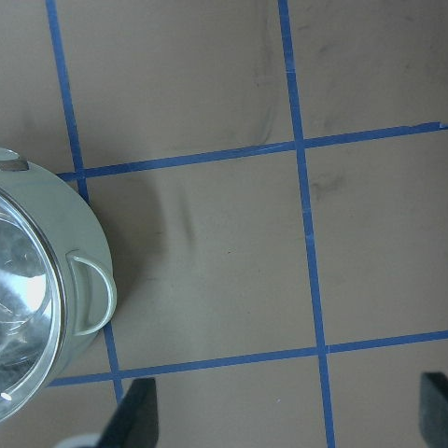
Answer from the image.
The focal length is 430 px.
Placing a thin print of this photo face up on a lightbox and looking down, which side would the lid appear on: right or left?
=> Left.
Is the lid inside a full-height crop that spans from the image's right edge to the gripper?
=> No.
